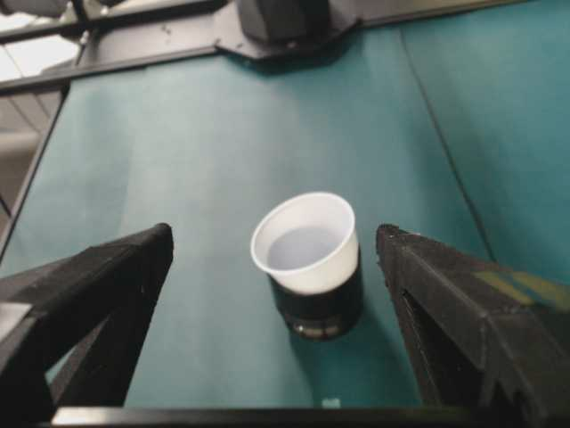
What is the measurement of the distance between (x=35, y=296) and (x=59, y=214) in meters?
0.561

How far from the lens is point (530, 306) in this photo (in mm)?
70

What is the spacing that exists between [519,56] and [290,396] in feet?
1.665

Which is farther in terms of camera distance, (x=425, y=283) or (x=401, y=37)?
(x=401, y=37)

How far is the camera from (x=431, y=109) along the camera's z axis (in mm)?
623

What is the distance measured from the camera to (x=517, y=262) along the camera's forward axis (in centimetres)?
46.4

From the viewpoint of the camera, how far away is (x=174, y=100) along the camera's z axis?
71.2cm

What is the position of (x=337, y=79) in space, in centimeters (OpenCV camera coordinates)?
(5.0, -19.8, 69.0)

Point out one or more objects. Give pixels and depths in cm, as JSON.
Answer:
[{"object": "cup", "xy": [305, 239], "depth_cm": 43.7}, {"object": "holder", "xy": [322, 308], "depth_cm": 40.6}]

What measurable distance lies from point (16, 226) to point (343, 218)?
1.234 feet

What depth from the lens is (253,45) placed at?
73.6cm

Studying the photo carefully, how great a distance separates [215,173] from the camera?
1.967 ft

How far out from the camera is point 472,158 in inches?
22.00

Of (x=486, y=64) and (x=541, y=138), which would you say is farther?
(x=486, y=64)

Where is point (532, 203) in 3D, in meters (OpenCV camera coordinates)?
(0.216, -0.033, 0.507)

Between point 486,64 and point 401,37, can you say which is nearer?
point 486,64

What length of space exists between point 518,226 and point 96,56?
65.0 cm

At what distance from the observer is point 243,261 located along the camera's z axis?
1.662ft
